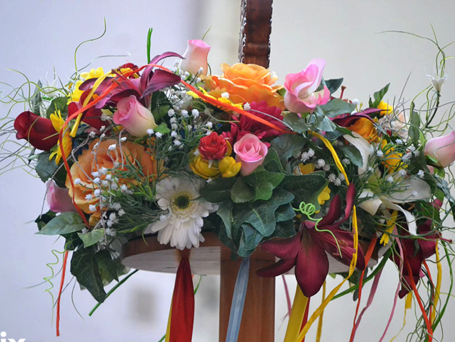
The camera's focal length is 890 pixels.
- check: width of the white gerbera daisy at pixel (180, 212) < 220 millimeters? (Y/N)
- Y
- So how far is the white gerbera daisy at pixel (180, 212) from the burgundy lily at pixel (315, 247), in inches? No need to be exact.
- Best guess: 7 inches.
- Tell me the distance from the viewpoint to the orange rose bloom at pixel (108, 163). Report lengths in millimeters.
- Roughly 1209 millimeters from the viewpoint.
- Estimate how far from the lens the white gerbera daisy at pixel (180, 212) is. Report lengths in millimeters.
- 1191 millimeters.
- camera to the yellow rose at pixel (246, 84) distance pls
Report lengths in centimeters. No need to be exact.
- Around 125 centimeters.
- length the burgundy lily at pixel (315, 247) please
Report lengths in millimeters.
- around 160 millimeters
